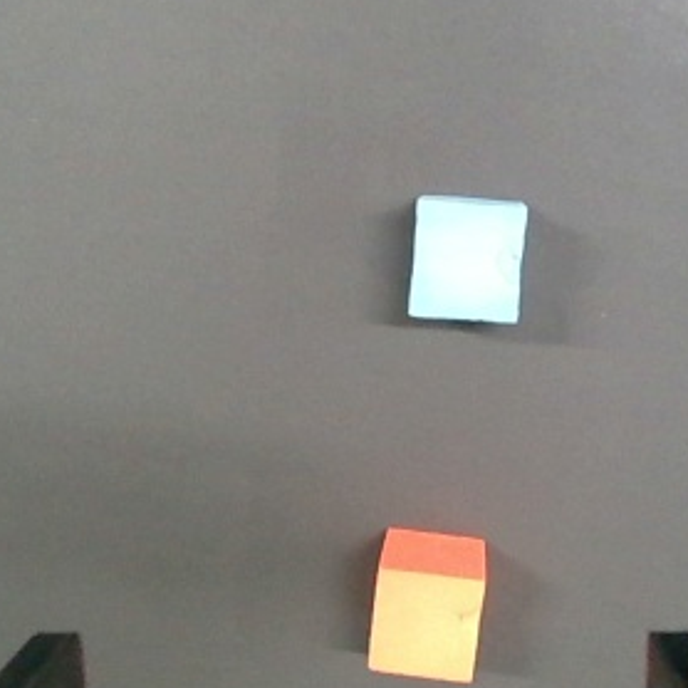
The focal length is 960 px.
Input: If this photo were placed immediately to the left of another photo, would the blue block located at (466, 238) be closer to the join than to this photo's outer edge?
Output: yes
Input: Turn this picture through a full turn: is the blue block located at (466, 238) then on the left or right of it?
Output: right
